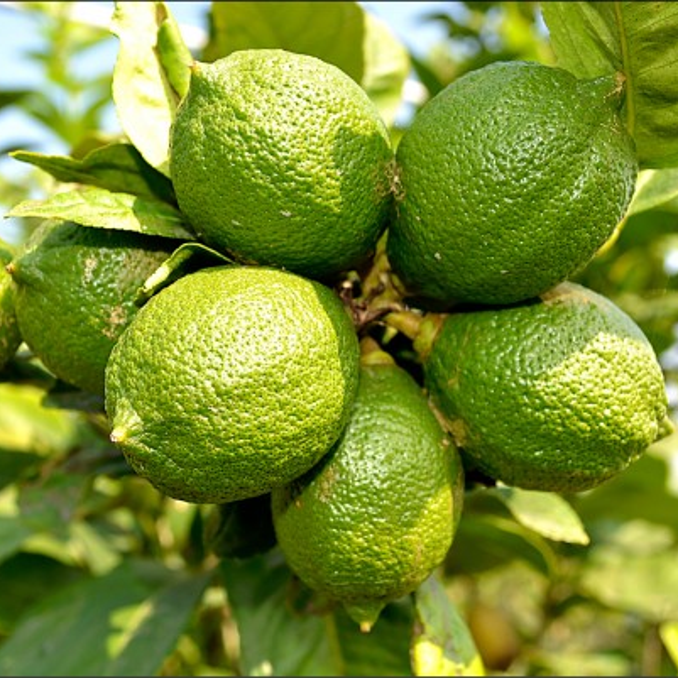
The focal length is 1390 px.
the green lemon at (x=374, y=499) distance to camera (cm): 35.7
